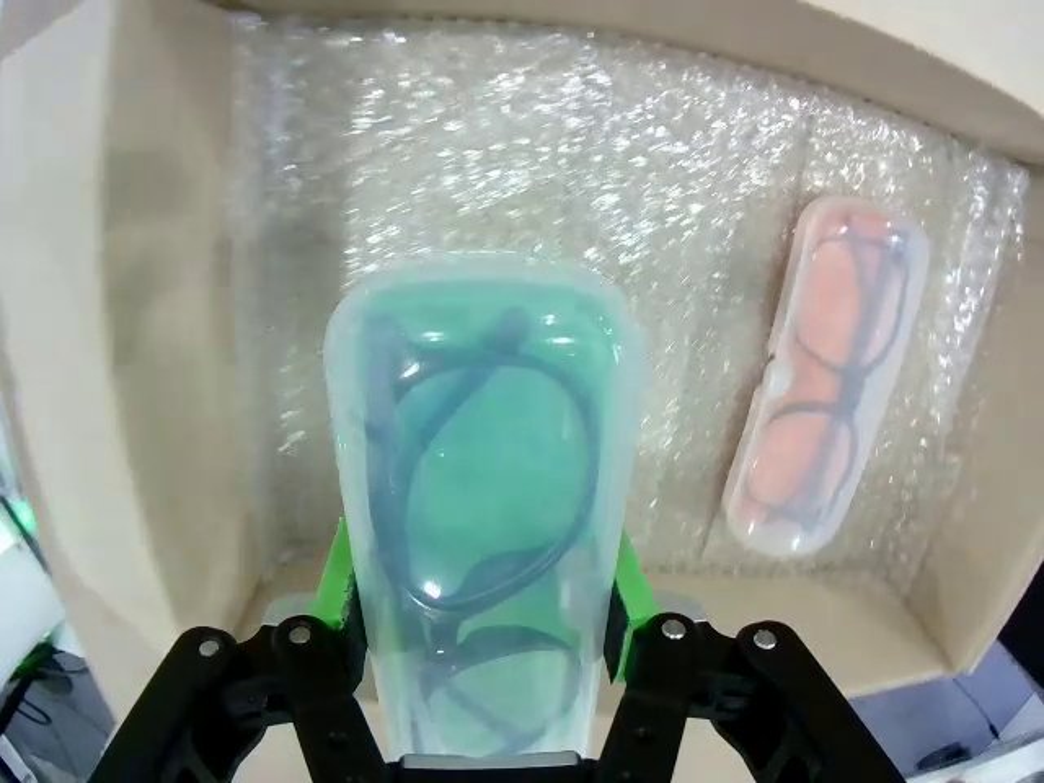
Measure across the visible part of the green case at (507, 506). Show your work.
Physical span ~ 5.4 cm
Opposite edges: (343, 506), (623, 506)
Span in the image = 623 - 343 = 280 px
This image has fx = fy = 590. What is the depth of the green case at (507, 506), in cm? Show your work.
Depth = focal length * physical span / span in the image = 590 * 5.4 / 280 = 11.4 cm
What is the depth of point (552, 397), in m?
0.10
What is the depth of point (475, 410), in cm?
10.1
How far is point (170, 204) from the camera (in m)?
0.15
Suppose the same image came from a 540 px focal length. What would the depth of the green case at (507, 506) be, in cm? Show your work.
Depth = focal length * physical span / span in the image = 540 * 5.4 / 280 = 10.4 cm
